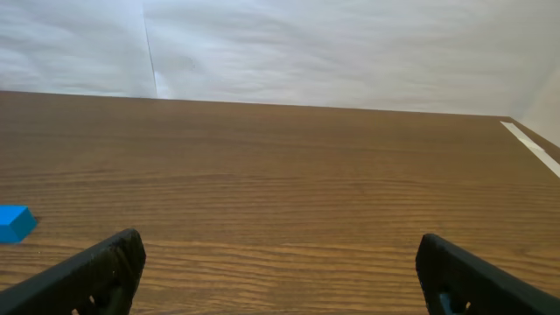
Quick one: depth of the spot at (110,193)? Give it in m. Leave out the unit.
0.358
Tell me if the spot at (500,31) is farther away than the spot at (32,263). Write 1 for yes and 0 for no.
1
Estimate the distance between the camera and the spot at (320,296). Give it in m. Leave out the unit.
0.263
Give me the range from the camera to the spot at (234,145). Give it in m. Leave out the unit.
0.472
